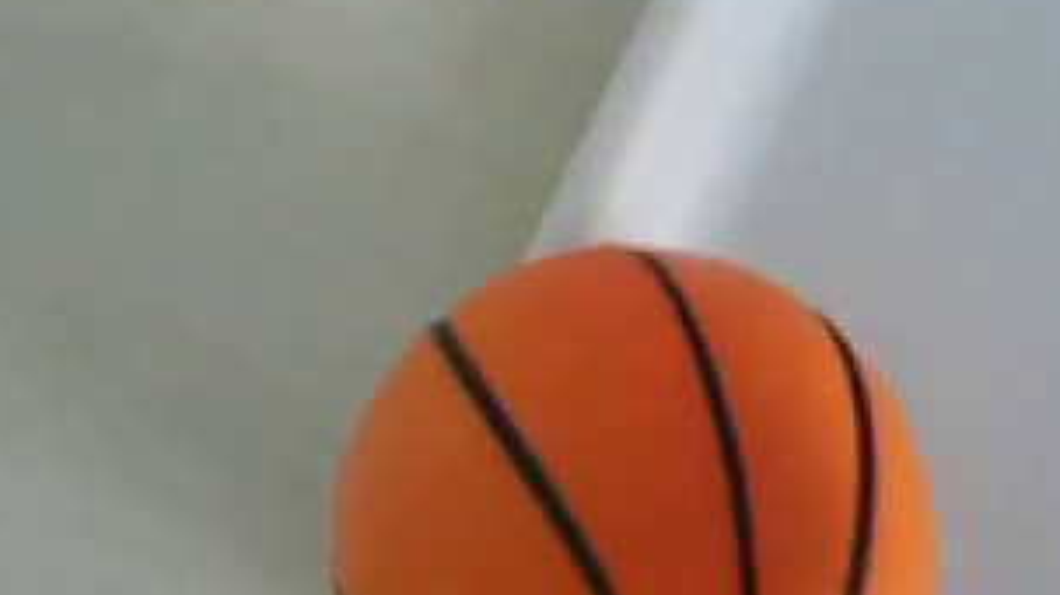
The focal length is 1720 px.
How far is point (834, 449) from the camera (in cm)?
15.0
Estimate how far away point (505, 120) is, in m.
0.22
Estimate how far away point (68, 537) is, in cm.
21.9
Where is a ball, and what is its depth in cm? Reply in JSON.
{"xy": [634, 558], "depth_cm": 14.2}
